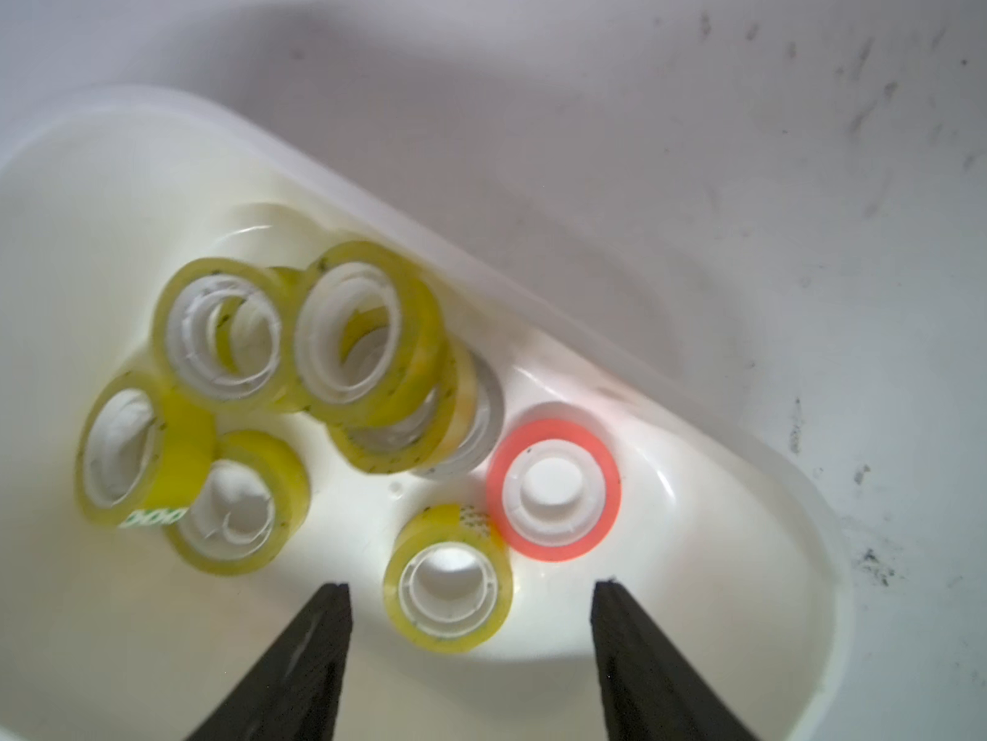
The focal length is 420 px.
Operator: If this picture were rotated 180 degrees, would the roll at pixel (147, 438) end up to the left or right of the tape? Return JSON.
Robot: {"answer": "right"}
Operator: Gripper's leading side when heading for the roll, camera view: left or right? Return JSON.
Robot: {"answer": "left"}
